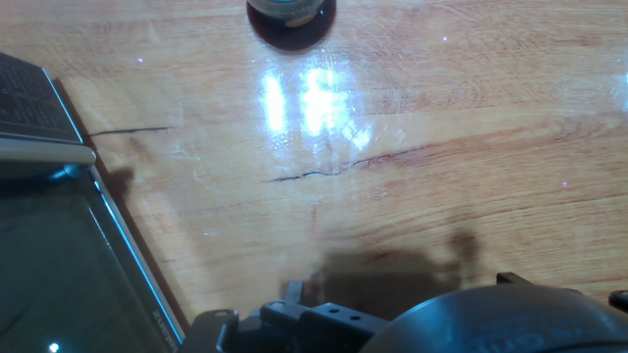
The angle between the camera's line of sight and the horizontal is 88°.
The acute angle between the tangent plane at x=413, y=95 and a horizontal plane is 0°.
